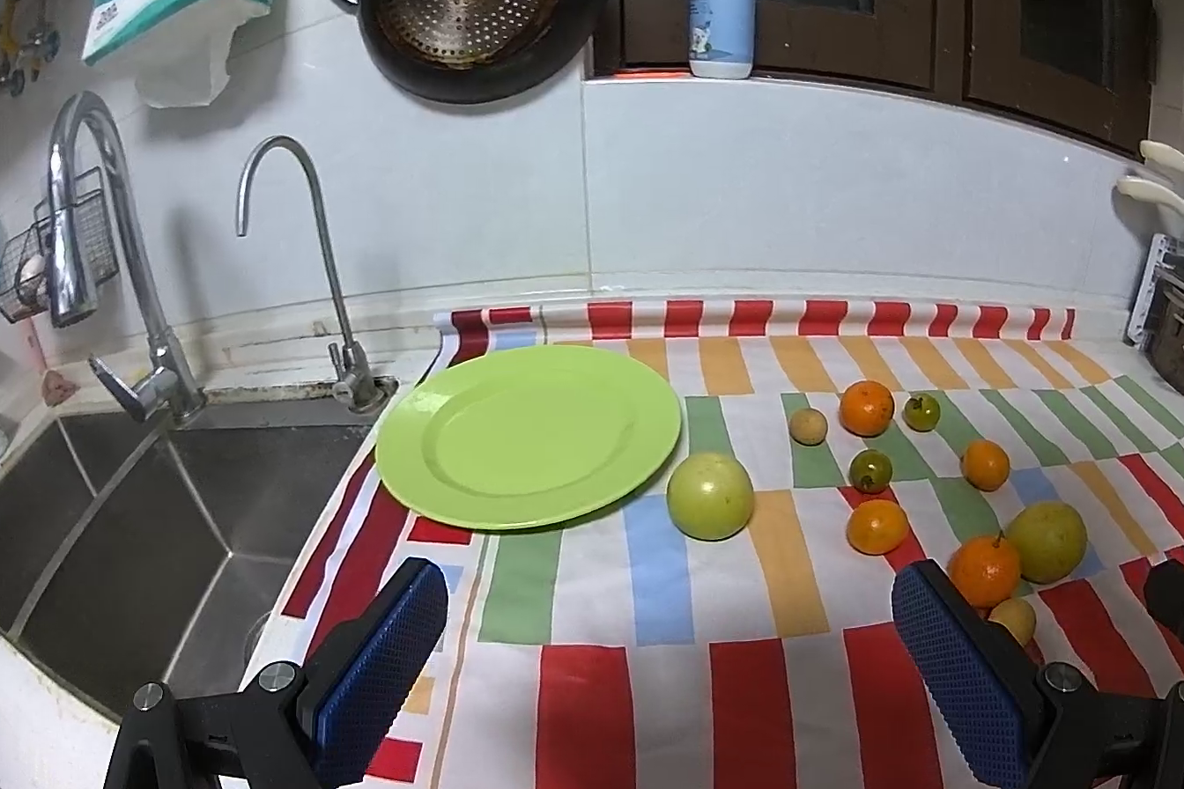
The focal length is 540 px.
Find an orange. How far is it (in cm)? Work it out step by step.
Location: (863, 409)
Endpoints: (858, 434), (875, 381)
Apparent size = √((875 − 858)² + (434 − 381)²) = 56 px
Physical size ≈ 4.1 cm
Distance from the camera = focal length × physical size ÷ apparent size = 540 × 4.1 ÷ 56 = 39.5 cm
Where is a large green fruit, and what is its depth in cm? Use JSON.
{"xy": [1050, 532], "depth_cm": 24.1}
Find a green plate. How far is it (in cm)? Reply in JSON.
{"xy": [526, 436], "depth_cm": 38.2}
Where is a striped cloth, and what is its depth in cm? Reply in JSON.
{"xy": [654, 742], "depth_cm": 20.0}
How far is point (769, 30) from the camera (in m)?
0.444
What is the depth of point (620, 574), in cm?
28.1
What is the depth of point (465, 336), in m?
0.515
